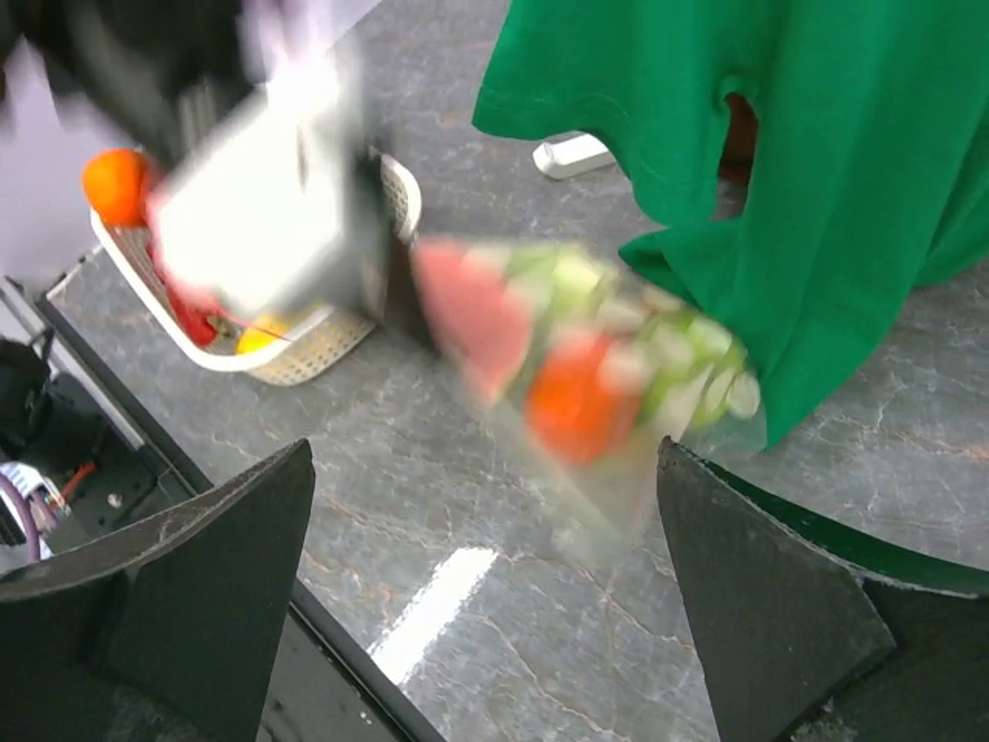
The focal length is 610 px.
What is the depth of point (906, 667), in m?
0.06
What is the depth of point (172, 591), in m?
0.08
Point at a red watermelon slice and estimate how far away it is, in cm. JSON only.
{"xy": [479, 320], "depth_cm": 30.2}
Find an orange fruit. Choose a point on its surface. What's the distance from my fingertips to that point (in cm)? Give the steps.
Where the fingertips would meet: pixel (483, 457), depth ≈ 14.9 cm
Orange fruit: pixel (115, 184), depth ≈ 56.4 cm
Ahead = object depth − fingertip depth = 56.4 − 14.9 = 41.5 cm
Right of the fingertips ≈ -35.3 cm
Down from the fingertips ≈ -19.8 cm
Total distance = √(ahead² + right² + down²) = √(41.5² + (-35.3)² + (-19.8)²) = 58.0 cm
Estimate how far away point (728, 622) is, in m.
0.11
